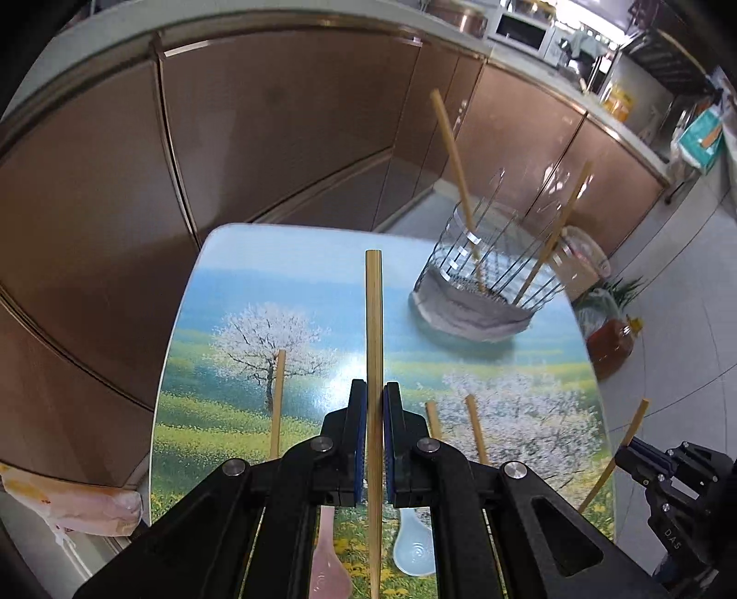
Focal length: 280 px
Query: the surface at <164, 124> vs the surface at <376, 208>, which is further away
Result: the surface at <376, 208>
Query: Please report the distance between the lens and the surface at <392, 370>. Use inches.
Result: 11.9 in
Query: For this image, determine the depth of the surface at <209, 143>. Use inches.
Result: 10.3 in
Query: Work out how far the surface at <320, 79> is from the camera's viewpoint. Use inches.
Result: 12.7 in
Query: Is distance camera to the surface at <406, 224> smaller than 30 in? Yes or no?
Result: no
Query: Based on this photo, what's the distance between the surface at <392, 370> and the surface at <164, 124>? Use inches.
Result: 14.9 in
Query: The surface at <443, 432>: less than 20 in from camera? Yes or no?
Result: yes
